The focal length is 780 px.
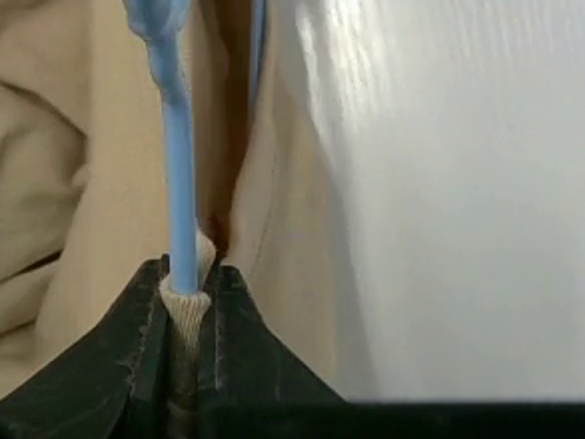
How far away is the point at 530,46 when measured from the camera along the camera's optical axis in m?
0.259

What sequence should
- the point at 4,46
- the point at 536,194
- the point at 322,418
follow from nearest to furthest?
the point at 322,418
the point at 4,46
the point at 536,194

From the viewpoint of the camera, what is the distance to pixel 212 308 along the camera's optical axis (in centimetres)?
11.7

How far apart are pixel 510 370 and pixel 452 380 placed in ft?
0.063

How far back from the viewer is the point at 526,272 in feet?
0.868

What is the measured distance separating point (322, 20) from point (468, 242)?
0.292 ft

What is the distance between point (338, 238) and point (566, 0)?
0.107m

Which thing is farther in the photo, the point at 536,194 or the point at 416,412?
the point at 536,194

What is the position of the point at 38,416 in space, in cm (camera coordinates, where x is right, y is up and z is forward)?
(-2.5, -2.0, 7.7)

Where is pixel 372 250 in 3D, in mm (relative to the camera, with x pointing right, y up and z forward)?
(27, -10, 270)

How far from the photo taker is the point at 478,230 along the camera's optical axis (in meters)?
0.265

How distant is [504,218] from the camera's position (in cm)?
26.4

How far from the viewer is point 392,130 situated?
0.266 metres

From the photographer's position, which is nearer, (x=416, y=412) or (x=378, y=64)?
(x=416, y=412)

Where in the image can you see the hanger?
(164, 4)

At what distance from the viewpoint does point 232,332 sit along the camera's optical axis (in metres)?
0.106

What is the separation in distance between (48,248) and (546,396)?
16.9 centimetres

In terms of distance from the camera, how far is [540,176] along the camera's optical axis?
0.262 meters
